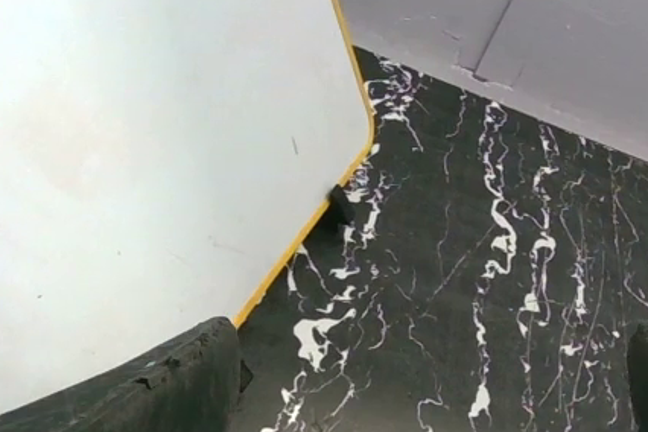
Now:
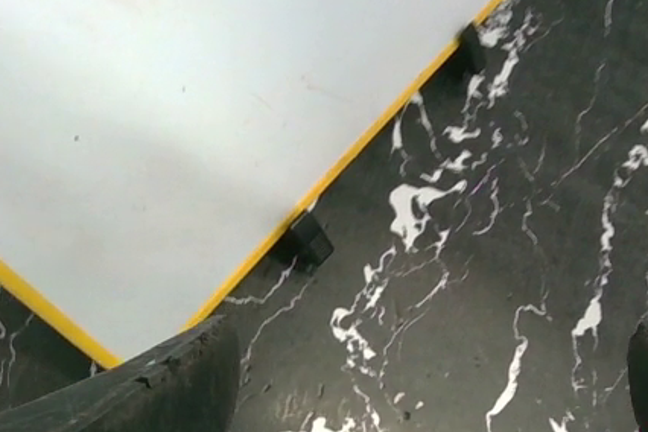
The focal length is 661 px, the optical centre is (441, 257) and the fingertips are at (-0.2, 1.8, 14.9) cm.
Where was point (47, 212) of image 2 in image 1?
[17, 357]
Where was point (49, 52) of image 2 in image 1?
[18, 230]
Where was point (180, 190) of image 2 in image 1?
[121, 335]
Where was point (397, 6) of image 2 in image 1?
[276, 178]
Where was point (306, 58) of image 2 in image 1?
[210, 223]
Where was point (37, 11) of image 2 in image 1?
[9, 201]
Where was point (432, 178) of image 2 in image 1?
[327, 310]
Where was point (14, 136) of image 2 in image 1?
out of view
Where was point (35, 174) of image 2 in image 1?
[8, 326]
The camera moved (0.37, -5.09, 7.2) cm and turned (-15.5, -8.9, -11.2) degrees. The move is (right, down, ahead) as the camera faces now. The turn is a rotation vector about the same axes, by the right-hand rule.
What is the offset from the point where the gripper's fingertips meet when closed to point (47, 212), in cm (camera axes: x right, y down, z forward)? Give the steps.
Same point in image 1: (17, 357)
Lens distortion: small
With the camera's turn undone = (17, 357) rotated by (15.5, 8.9, 11.2) degrees = (152, 108)
Disparity in x = 152 - 47 = 105 px
Pixels from centre = 152 - 441 = -289 px
Depth = (focal length · move right - pixels from centre · move ahead) / disparity = (661 · 0.37 - (-289) · 7.2) / 105 = (244.57 - (-2080.8)) / 105 = 2325.37 / 105 = 22.1 cm
Right of the camera = (x - centre x) · depth / focal length = (47 - 441) · 22.1 / 661 = -13.2 cm
Down from the camera = (y - centre y) · depth / focal length = (212 - 257) · 22.1 / 661 = -1.5 cm
From the fingertips = (right, down, depth) - fingertips = (-13.2, -1.5, 22.1) - (-0.2, 1.8, 14.9) = (-13.0, -3.3, 7.2) cm
Would the fingertips close on that exact spot? no
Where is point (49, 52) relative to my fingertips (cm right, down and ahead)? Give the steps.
Same point in image 1: (18, 230)
Lens distortion: small
With the camera's turn undone = (18, 230) rotated by (15.5, 8.9, 11.2) degrees = (159, -17)
Disparity in x = 159 - 49 = 110 px
Pixels from centre = 159 - 441 = -282 px
Depth = (focal length · move right - pixels from centre · move ahead) / disparity = (661 · 0.37 - (-282) · 7.2) / 110 = (244.57 - (-2030.4)) / 110 = 2274.97 / 110 = 20.7 cm
Right of the camera ≈ -12.5 cm
Down from the camera ≈ -6.5 cm
From the fingertips = (right, down, depth) - fingertips = (-12.5, -6.5, 20.7) - (-0.2, 1.8, 14.9) = (-12.3, -8.3, 5.8) cm
Would the fingertips close on that exact spot? no
